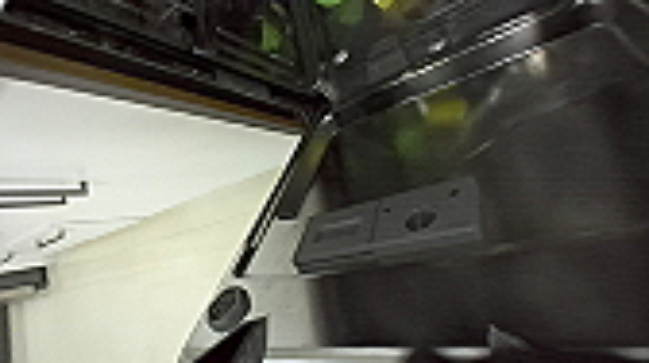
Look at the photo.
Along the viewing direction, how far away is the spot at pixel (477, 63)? It's roughly 0.567 m from the lens.
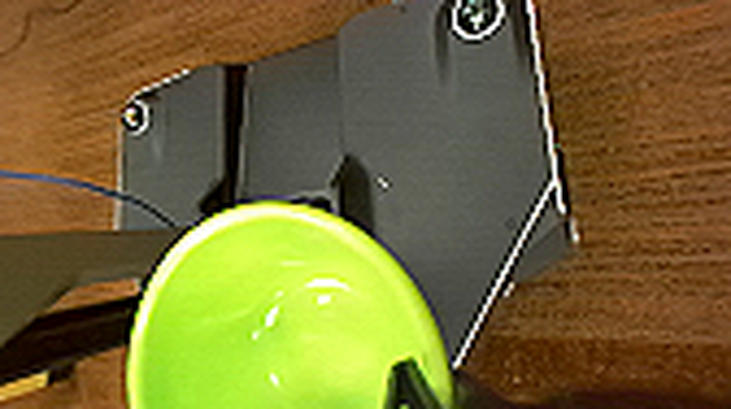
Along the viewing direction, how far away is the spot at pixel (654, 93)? It's roughly 0.529 m from the lens.
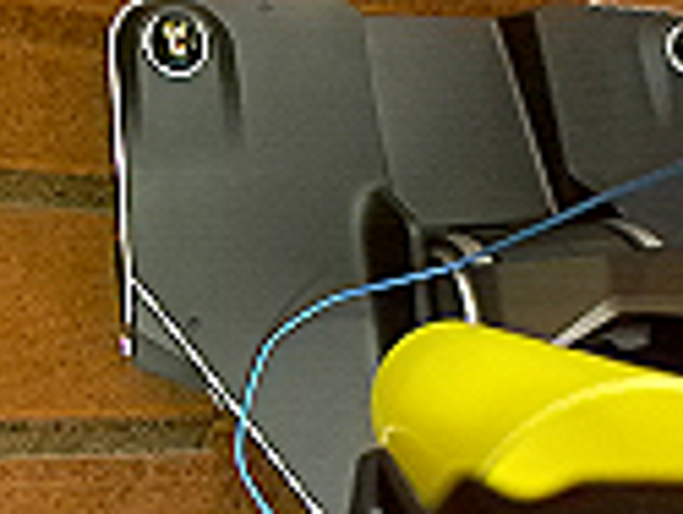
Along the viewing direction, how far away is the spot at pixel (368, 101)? It's roughly 0.457 m from the lens.
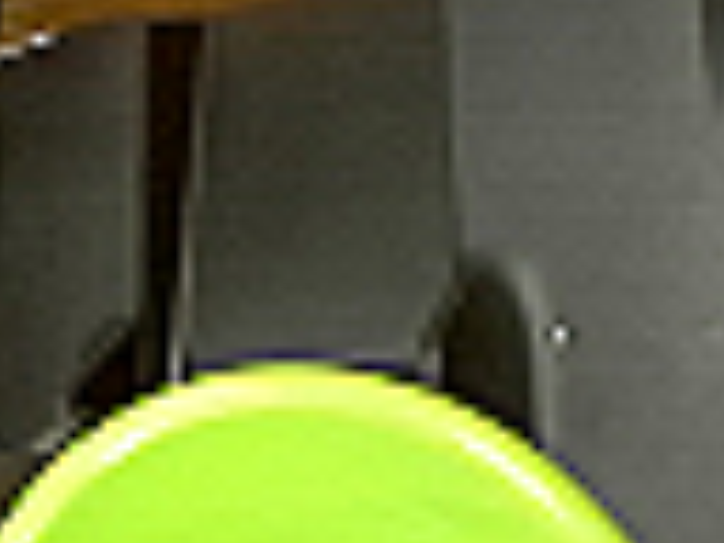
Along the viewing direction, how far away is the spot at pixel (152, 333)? It's roughly 0.582 m from the lens.
